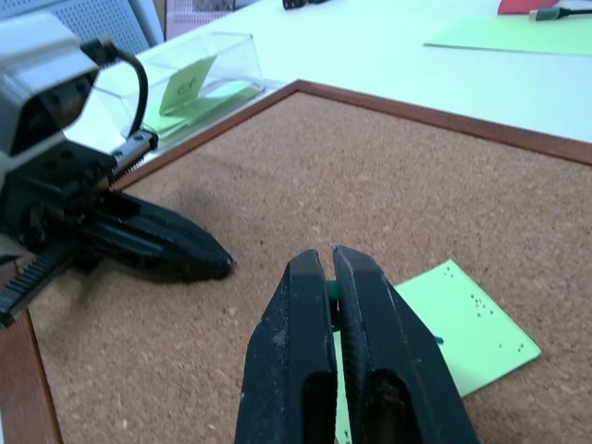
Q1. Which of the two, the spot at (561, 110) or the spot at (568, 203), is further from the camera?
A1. The spot at (561, 110) is deeper.

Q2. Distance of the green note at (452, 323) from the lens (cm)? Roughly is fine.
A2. Looks like 14cm.

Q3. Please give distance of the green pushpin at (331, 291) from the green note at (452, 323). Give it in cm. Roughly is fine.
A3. About 8cm, straight-line.

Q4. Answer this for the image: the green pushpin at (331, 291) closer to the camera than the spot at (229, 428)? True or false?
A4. true

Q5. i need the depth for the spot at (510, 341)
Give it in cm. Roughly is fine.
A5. I'd estimate 13cm.

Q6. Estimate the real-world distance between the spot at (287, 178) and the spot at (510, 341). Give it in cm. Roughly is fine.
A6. 15cm

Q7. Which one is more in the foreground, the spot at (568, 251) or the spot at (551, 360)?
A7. The spot at (551, 360) is the nearer one.

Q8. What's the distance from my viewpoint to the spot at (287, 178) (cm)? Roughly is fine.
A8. It's roughly 24cm from the lens.

